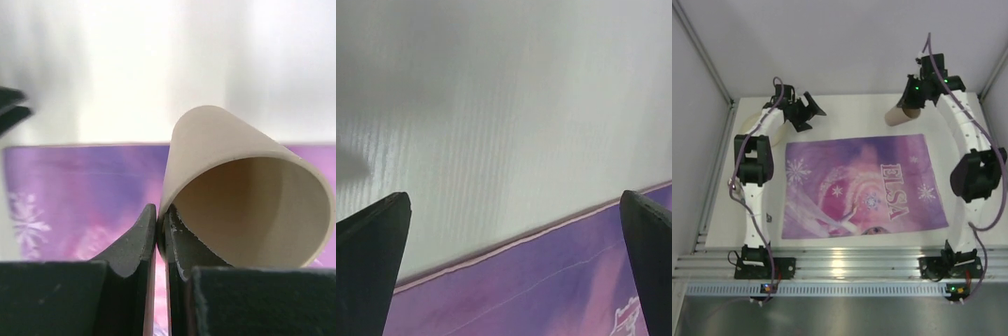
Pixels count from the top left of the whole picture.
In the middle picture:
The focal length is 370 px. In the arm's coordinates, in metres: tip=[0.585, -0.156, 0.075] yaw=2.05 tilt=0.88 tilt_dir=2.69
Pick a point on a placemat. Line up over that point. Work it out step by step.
Placemat: at (582, 302)
Going straight down, the gripper lands at: (447, 165)
Gap right in the image ~ 0.131 m
Gap up in the image ~ -0.181 m
Image right, in the arm's axes = (cos(yaw), sin(yaw)) = (cos(2.05), sin(2.05)) = (-0.461, 0.887)
Image up, in the arm's axes = (-sin(yaw), cos(yaw)) = (-0.887, -0.461)
Move = gap right * image right + gap up * image up = 0.131 * (-0.461, 0.887) + (-0.181) * (-0.887, -0.461) = (0.100, 0.200) m
New position = tip + move = (0.585, -0.156) + (0.100, 0.200) = (0.685, 0.044) m
Length of the move = sqrt(0.100**2 + 0.200**2) = 0.224 m
Lined up already (within 0.02 m)? 0.224 >= 0.02, so no
